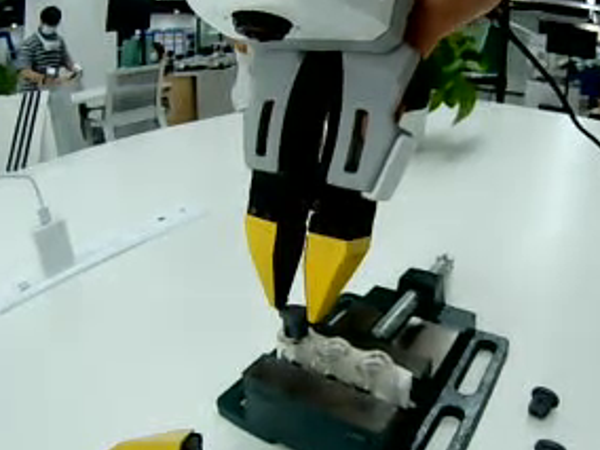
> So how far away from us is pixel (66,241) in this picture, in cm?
41.4 centimeters.
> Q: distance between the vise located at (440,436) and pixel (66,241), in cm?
38.6 centimeters.
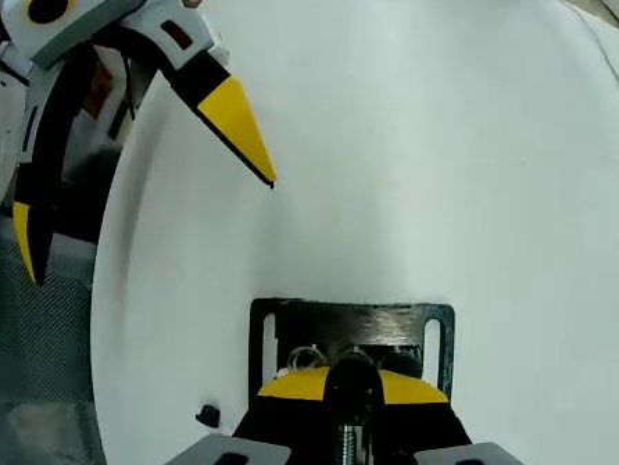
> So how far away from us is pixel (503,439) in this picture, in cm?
14.4 centimeters.
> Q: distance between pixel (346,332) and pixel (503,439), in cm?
16.0 centimeters.
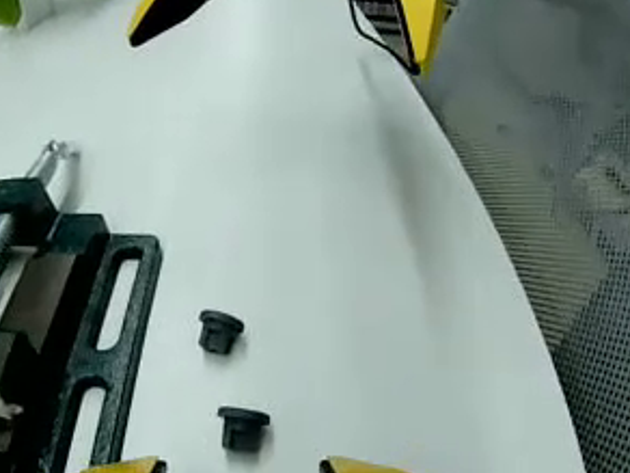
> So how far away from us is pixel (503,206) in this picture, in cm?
28.4 centimeters.
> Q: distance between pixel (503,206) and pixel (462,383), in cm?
14.7 centimeters.
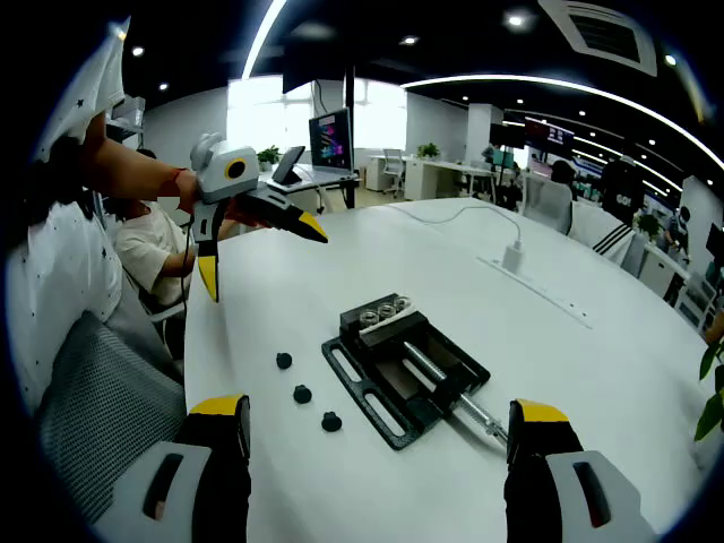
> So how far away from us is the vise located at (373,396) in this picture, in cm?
22.4 centimeters.
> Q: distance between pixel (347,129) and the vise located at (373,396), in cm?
76.6 centimeters.
